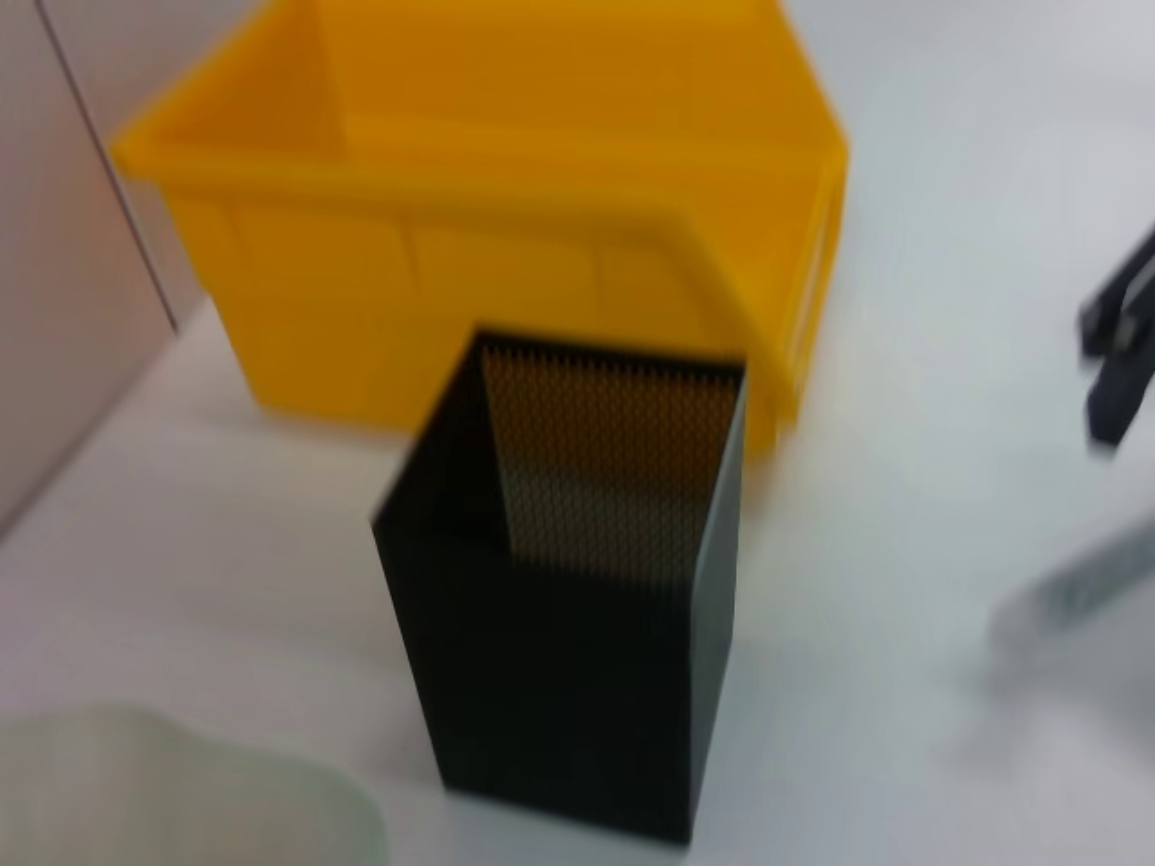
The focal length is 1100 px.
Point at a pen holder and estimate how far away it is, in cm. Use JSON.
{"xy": [578, 632], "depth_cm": 24.3}
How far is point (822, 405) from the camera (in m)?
0.40
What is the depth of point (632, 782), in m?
0.28
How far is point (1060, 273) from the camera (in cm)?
43.7
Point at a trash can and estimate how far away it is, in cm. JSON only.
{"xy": [453, 237], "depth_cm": 33.5}
